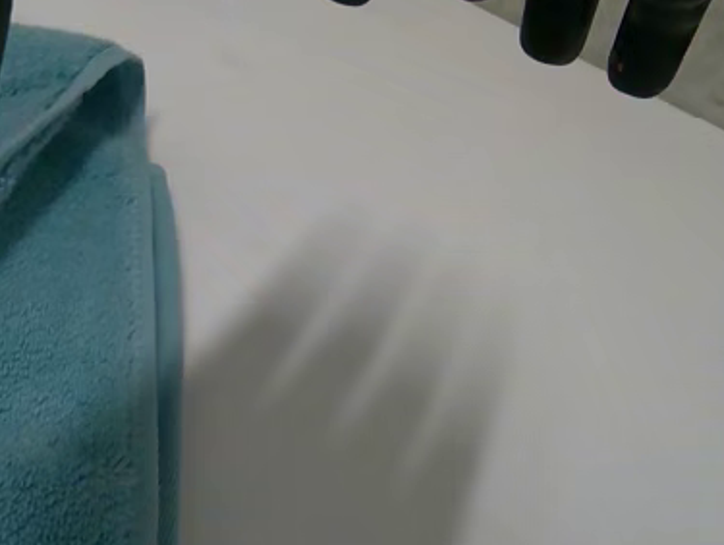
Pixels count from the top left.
d_depth(point (489, 229), point (95, 538)) (centimeters): 20.4
dist point (398, 478) to point (400, 267) (centimeters): 10.7
depth to point (141, 401) (centimeters): 19.7
camera range to point (109, 329) (centimeters): 20.9
